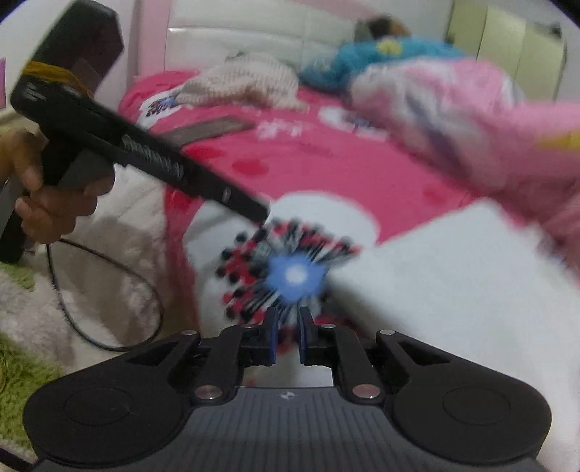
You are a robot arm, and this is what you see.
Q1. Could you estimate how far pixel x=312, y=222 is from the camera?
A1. 22.7 centimetres

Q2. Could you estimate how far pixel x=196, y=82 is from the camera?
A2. 47.2 centimetres

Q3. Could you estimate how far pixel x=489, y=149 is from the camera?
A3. 37.6 centimetres

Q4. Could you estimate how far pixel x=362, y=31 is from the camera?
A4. 93.5 centimetres

